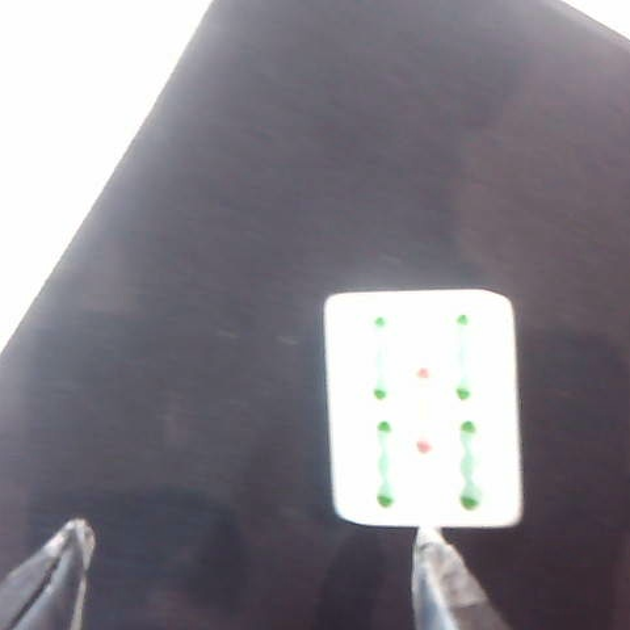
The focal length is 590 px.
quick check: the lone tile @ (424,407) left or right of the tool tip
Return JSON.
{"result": "right"}

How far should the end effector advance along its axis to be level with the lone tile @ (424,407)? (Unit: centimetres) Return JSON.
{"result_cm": 2.9}

